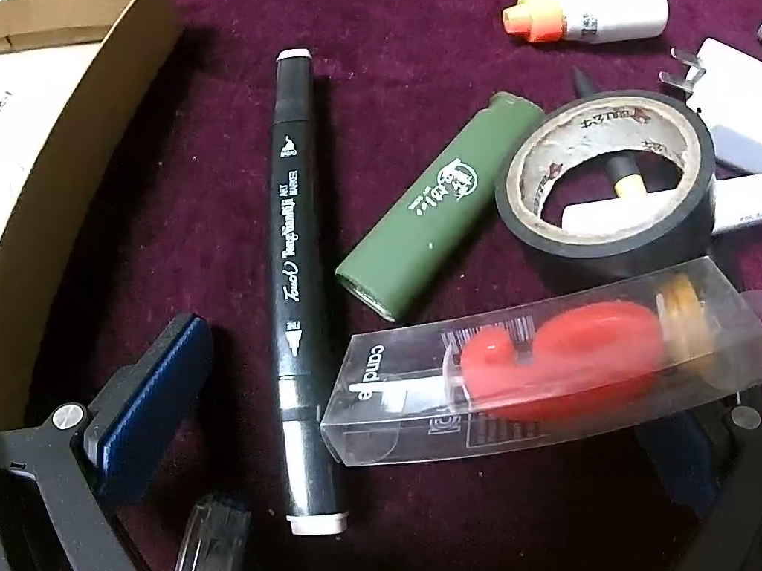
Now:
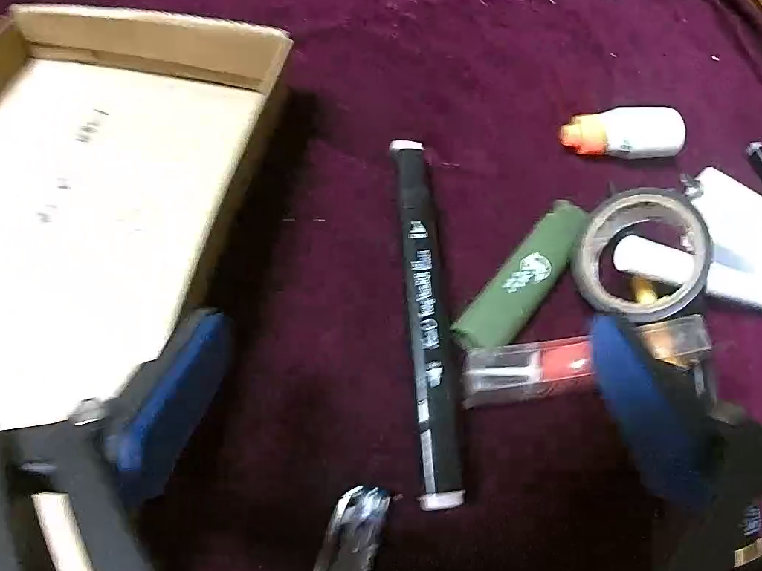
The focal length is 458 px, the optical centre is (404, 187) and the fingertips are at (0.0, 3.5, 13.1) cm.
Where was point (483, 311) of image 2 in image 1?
[378, 244]
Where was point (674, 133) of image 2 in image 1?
[655, 7]
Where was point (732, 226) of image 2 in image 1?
[752, 117]
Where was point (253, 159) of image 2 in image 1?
[120, 101]
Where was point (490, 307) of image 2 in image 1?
[388, 237]
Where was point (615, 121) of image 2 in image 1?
out of view
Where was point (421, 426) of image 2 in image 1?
[283, 413]
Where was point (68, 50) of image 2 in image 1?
out of view
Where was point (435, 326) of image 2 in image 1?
[296, 270]
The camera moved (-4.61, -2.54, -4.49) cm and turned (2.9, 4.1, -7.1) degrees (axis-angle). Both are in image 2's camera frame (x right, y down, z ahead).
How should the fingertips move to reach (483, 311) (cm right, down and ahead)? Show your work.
In image 1: (378, 244)
Lens distortion: small
With the camera's turn undone = (378, 244) rotated by (-2.9, -4.1, 7.1) degrees = (336, 262)
Shift in x = 336 - 483 = -147 px
Pixels from centre = 336 - 404 = -68 px
Depth = (focal length * move right - pixels from centre * move ahead) / shift = (458 * (-4.61) - (-68) * (-4.49)) / (-147) = (-2111.38 - 305.32) / (-147) = -2416.7 / (-147) = 16.4 cm
Right of the camera: about 3.0 cm
Down from the camera: about 4.6 cm
Offset = (right, down, depth) - fingertips = (3.0, 4.6, 16.4) - (0.0, 3.5, 13.1) = (3.0, 1.1, 3.3) cm
Would closing now pinch that exact spot? no
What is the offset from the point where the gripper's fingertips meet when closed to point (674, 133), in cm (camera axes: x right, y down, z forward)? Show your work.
In image 1: (655, 7)
Lens distortion: too large to triangulate
Depth by eye: about 21.0 cm
Right of the camera: about 14.3 cm
Down from the camera: about -2.9 cm
Offset = (right, down, depth) - fingertips = (14.3, -2.9, 21.0) - (0.0, 3.5, 13.1) = (14.3, -6.4, 7.9) cm
Would closing now pinch that exact spot? no
